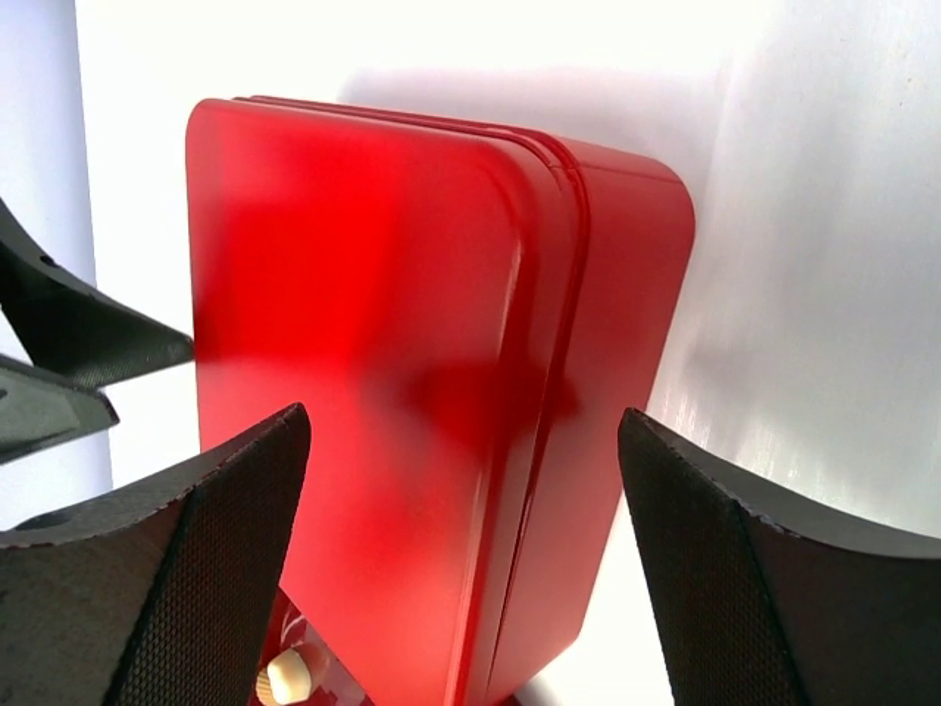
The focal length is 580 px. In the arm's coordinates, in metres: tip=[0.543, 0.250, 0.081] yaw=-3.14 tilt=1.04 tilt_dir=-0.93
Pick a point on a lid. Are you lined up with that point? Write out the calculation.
Lid: at (390, 258)
Where the gripper would land if lowered vertically: (461, 421)
Error right in the image ≈ -0.010 m
Error up in the image ≈ 0.042 m
Image right, in the arm's axes = (cos(yaw), sin(yaw)) = (cos(-3.14), sin(-3.14)) = (-1.000, -0.002)
Image up, in the arm's axes = (-sin(yaw), cos(yaw)) = (0.002, -1.000)
Move = error right × image right + error up × image up = -0.010 × (-1.000, -0.002) + 0.042 × (0.002, -1.000) = (0.010, -0.042) m
New position = tip + move = (0.543, 0.250) + (0.010, -0.042) = (0.553, 0.208) m
Distance to move = √(0.010² + (-0.042)²) = 0.043 m
Lined up (within 0.02 m)? 0.043 ≥ 0.02, so no
